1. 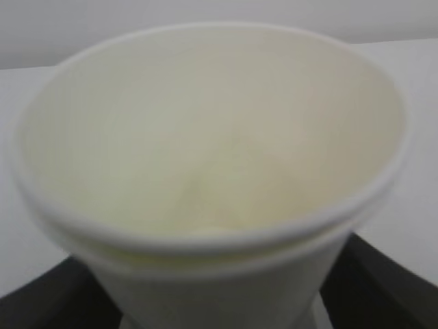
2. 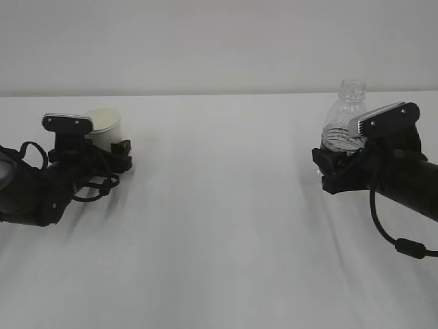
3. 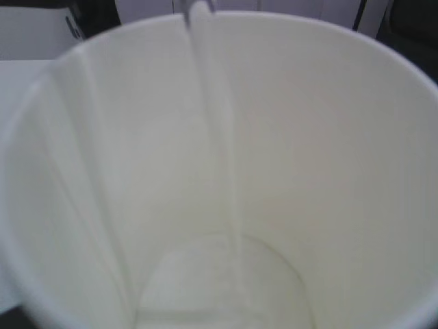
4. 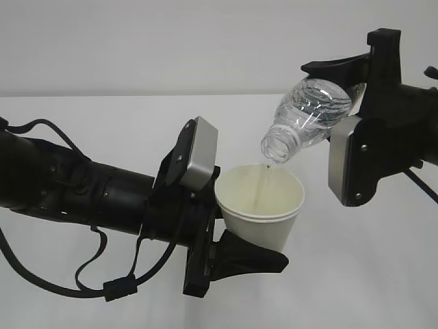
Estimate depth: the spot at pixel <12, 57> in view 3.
about 23.5 in
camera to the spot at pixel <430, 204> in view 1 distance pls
about 6.3 in
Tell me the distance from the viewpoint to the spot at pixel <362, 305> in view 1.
about 3.3 in
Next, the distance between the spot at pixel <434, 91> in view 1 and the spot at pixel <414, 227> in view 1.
about 5.4 in
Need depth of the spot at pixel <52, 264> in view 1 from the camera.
about 5.4 in
